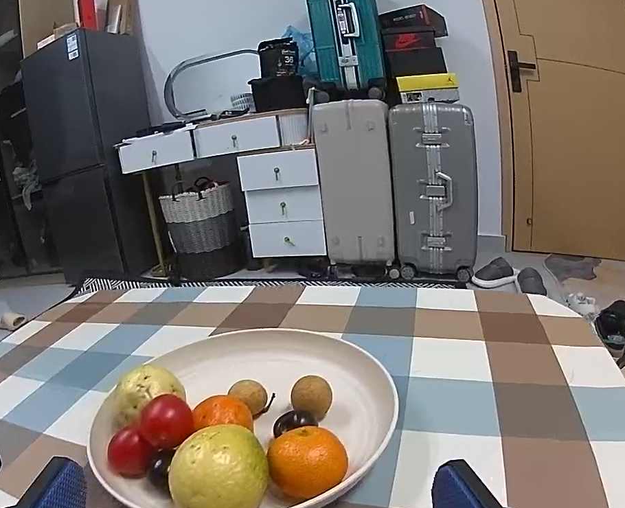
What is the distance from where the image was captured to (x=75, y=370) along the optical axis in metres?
0.352

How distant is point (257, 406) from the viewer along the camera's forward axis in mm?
257

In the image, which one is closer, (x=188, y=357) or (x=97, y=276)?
(x=188, y=357)

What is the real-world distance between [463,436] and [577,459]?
7.9 cm

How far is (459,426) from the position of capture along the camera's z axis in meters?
0.245

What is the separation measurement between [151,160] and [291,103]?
2.305 feet

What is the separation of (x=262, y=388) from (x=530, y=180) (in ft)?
7.063

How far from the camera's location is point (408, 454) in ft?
0.738

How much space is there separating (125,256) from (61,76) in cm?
108.2

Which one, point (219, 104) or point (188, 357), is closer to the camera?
point (188, 357)

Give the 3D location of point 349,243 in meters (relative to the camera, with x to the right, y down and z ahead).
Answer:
(0.159, -0.048, 1.829)

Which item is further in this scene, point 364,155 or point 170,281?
point 170,281

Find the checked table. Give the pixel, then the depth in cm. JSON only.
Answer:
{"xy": [479, 368], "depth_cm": 30.8}

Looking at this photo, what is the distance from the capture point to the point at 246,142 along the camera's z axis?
5.877ft

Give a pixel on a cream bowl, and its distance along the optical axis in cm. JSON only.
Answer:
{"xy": [369, 381], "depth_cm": 27.4}

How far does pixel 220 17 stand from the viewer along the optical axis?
2.038m

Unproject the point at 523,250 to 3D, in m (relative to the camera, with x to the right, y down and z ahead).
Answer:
(1.143, -0.073, 2.100)

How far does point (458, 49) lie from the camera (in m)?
1.889

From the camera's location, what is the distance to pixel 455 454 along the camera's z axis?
0.221 metres
